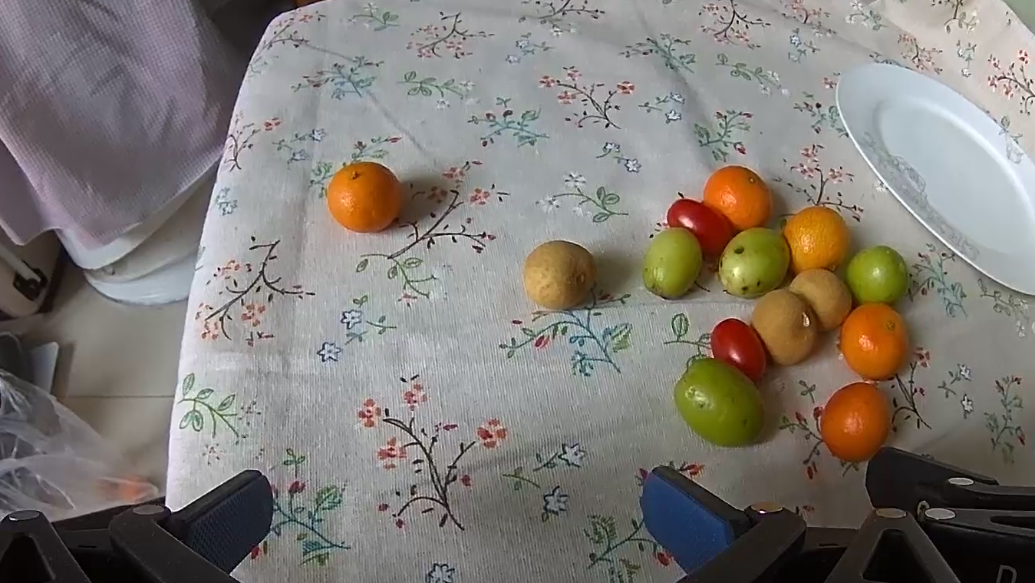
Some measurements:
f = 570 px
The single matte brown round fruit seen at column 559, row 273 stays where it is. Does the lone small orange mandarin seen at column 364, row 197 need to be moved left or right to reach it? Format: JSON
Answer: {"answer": "right"}
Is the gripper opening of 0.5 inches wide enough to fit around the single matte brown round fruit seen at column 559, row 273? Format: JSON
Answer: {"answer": false}
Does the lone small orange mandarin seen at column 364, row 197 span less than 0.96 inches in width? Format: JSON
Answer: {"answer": false}
